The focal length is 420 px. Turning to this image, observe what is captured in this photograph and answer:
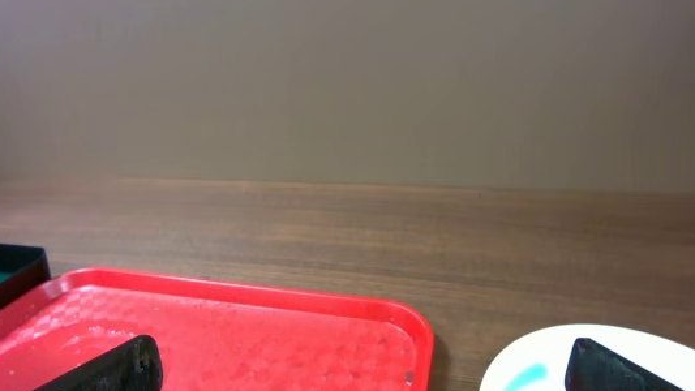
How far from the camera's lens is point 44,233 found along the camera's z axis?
0.59 meters

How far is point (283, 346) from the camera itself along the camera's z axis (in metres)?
0.35

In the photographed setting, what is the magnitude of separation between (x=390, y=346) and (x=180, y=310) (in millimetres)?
204

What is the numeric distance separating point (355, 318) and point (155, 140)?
0.52 metres

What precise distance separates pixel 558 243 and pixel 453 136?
0.21m

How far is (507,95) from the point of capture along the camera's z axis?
1.798ft

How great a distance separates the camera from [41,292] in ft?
1.42

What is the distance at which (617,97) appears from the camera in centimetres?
51.5

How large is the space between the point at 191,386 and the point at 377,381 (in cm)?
14.1

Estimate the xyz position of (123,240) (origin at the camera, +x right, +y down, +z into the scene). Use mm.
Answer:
(-288, 58, 552)

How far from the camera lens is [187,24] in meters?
0.62

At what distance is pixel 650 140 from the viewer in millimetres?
524

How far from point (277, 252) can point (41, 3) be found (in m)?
0.56

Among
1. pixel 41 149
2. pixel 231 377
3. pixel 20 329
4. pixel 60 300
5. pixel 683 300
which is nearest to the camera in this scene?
pixel 231 377

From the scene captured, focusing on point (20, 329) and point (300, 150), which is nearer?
point (20, 329)

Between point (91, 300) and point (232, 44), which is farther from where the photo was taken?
point (232, 44)

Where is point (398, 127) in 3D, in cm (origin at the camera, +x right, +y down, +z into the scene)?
(7.3, -9.8, 60.5)

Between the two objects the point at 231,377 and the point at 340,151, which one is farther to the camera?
the point at 340,151

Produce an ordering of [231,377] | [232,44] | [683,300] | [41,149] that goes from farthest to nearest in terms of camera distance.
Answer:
[41,149] > [232,44] > [683,300] > [231,377]

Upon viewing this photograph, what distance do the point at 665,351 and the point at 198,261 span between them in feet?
1.45

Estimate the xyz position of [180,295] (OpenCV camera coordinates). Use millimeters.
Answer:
(-165, 99, 425)

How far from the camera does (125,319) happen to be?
40.0 centimetres

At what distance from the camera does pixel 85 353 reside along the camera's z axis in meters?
0.36
